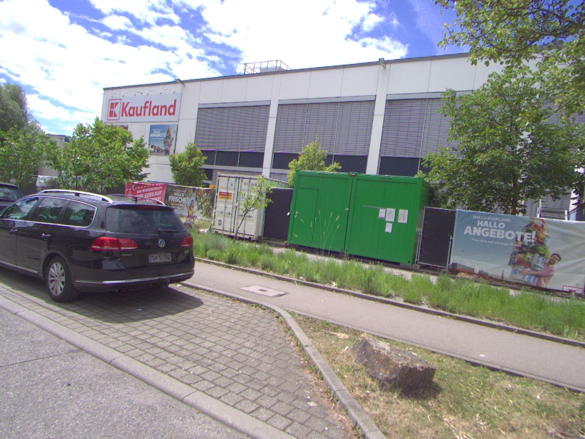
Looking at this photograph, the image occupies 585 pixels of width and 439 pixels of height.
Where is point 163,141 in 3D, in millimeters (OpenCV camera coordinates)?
(-11235, -6510, 32321)

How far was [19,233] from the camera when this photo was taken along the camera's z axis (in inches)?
223

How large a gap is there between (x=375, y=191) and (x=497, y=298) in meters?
6.71

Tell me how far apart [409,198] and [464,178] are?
183cm

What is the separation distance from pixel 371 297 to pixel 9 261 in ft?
19.7

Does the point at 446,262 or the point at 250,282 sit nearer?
the point at 250,282

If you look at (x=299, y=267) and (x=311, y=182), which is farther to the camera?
(x=311, y=182)

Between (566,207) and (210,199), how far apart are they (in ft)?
55.9

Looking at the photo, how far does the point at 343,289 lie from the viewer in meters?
6.95

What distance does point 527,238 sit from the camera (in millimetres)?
10044

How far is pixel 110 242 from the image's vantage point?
4713 mm

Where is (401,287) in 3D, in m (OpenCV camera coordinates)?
(2.15, 1.28, 6.98)

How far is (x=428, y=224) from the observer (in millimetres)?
11488

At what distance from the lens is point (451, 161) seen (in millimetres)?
11713

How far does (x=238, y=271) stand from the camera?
8180 millimetres

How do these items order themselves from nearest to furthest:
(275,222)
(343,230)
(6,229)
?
(6,229)
(343,230)
(275,222)

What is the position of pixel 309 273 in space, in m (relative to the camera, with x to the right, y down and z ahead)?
(0.38, 1.11, 7.72)

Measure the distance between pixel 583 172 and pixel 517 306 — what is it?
9791 mm

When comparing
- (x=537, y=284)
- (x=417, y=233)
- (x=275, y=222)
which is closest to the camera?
(x=537, y=284)

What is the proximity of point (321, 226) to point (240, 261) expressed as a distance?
531cm

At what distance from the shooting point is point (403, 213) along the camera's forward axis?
39.1ft

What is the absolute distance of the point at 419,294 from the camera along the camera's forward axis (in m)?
6.51
